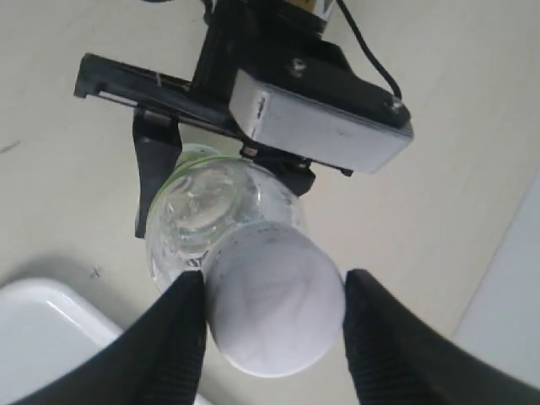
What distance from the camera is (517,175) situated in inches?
21.91

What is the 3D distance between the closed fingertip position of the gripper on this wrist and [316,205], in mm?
284

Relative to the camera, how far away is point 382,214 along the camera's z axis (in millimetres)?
444

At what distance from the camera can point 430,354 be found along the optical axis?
0.242 feet

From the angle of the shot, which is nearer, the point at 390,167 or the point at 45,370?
the point at 45,370

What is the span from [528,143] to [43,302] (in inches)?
23.26

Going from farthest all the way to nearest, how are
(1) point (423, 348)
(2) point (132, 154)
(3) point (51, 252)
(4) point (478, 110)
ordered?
(4) point (478, 110)
(2) point (132, 154)
(3) point (51, 252)
(1) point (423, 348)

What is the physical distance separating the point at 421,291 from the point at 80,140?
0.389 metres

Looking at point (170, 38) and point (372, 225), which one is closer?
point (170, 38)

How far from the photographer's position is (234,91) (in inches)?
6.15

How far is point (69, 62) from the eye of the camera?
296 mm

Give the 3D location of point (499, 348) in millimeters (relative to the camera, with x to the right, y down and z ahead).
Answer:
(248, 174, 451)

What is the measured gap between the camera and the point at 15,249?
0.926ft

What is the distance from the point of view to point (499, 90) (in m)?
0.530

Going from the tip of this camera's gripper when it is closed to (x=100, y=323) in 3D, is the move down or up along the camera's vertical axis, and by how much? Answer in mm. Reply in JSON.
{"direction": "down", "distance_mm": 66}

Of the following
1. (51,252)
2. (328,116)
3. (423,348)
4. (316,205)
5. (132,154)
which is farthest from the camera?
(316,205)

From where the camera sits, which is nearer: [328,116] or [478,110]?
[328,116]

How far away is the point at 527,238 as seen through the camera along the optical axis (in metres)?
0.511

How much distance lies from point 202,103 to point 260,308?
134 mm

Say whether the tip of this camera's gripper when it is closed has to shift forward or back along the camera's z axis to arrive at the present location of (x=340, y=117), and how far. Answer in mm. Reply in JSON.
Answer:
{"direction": "forward", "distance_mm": 26}

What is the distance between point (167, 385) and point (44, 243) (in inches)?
9.88

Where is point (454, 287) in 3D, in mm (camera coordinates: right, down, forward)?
(224, 122, 506)

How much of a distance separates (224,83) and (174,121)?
3.5cm

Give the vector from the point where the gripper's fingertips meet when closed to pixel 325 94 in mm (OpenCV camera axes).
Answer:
(18, -66, 25)

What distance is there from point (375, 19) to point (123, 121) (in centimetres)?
27.7

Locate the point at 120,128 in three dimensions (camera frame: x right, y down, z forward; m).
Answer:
(-0.111, -0.043, 0.312)

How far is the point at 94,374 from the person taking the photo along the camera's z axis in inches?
2.73
